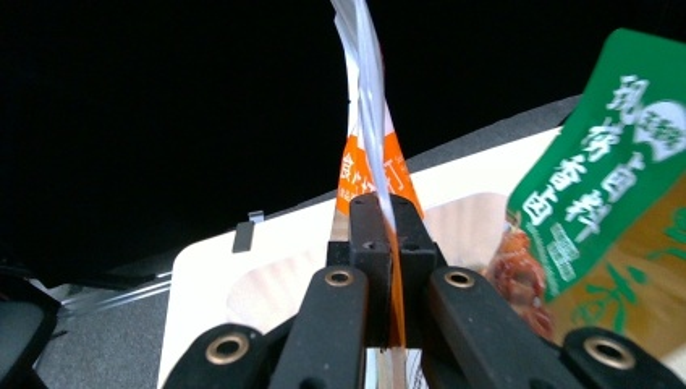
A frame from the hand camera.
Quick one: depth of the surface at x=440, y=373 in cm?
=> 6.8 centimetres
the depth at the surface at x=81, y=128 in cm?
=> 76.7 centimetres
Can you tell how far the surface at x=626, y=145 is from the camera in cm?
=> 18.3 centimetres
Which is the far one, the surface at x=453, y=64 or the surface at x=131, y=313?
=> the surface at x=131, y=313
Along the viewing direction, how far away is the surface at x=97, y=88 in cm?
=> 72.5 centimetres
How far does the surface at x=400, y=313 lie from the point of view of this shot in cm?
=> 7.6 centimetres
